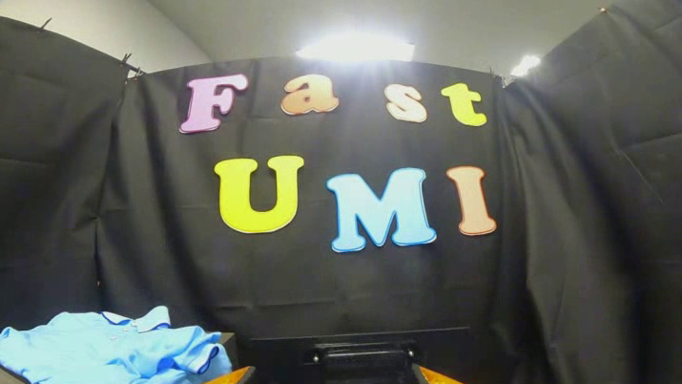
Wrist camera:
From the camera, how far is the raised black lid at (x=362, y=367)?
404 millimetres
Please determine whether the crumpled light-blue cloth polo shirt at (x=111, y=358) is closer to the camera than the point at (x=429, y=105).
yep
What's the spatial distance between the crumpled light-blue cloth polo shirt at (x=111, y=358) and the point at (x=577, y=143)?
1360 millimetres
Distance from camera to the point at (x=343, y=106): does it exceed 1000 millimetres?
yep
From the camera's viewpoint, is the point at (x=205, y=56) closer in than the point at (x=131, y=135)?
nope
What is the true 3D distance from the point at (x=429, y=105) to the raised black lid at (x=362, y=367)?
1192 millimetres
